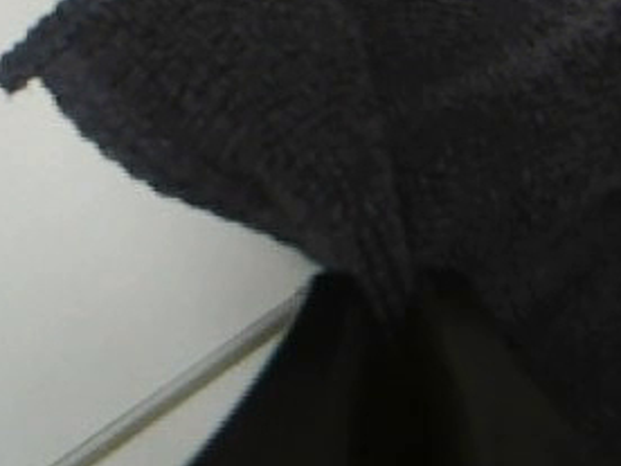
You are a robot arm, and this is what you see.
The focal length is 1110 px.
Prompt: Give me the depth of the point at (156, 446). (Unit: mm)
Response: About 197mm.

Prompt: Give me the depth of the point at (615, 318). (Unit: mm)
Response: About 179mm.

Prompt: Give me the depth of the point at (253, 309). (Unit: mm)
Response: About 203mm.

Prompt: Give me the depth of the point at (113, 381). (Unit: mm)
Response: About 204mm.

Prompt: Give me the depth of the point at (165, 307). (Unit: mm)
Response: About 208mm.

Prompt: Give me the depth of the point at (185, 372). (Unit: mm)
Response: About 201mm.

